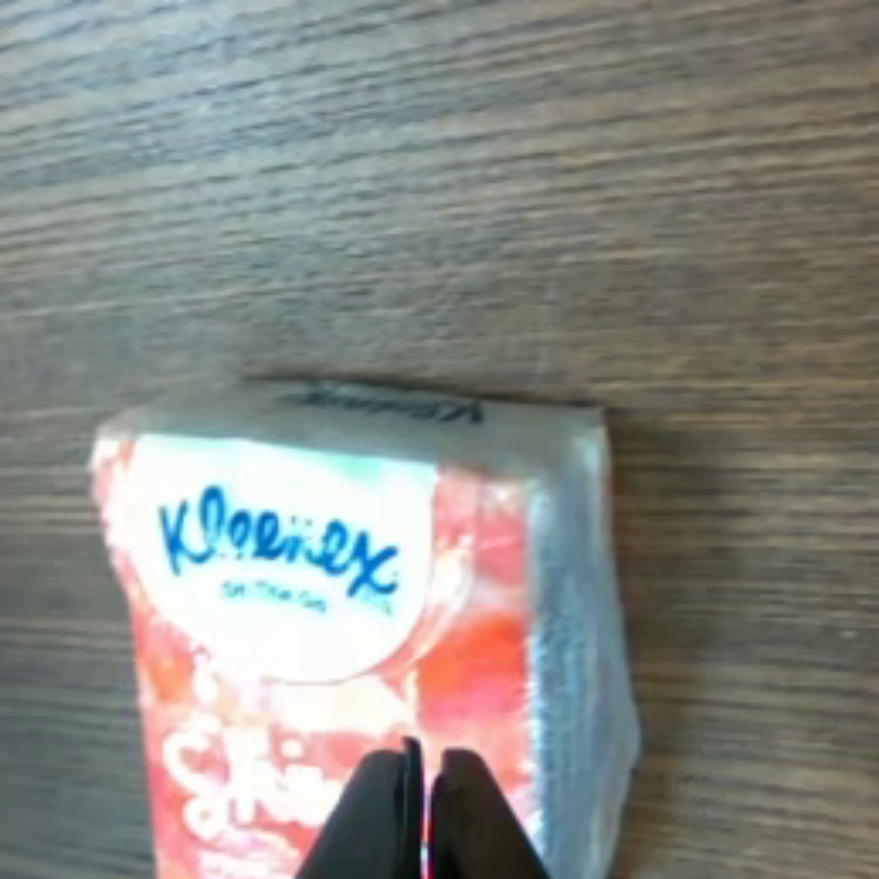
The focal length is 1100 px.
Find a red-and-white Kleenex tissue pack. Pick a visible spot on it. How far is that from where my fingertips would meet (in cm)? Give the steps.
Where the fingertips would meet: pixel (421, 802), depth: about 9.5 cm
Red-and-white Kleenex tissue pack: pixel (354, 531), depth: about 11.0 cm
Ahead = object depth - fingertip depth = 11.0 - 9.5 = 1.5 cm
Right of the fingertips: about -0.7 cm
Down from the fingertips: about -2.2 cm
Distance = sqrt(ahead^2 + right^2 + down^2) = sqrt(1.5^2 + (-0.7)^2 + (-2.2)^2) = 2.8 cm
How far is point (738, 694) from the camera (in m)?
0.13
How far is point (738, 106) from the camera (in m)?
0.11
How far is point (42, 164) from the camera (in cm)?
14.9
